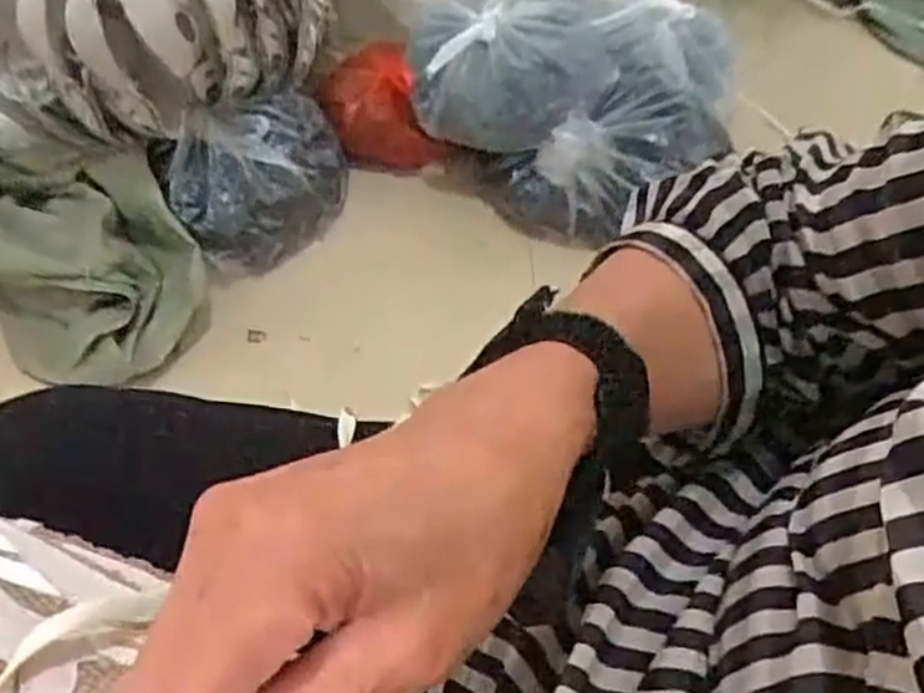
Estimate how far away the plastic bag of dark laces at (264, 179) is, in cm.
106.4
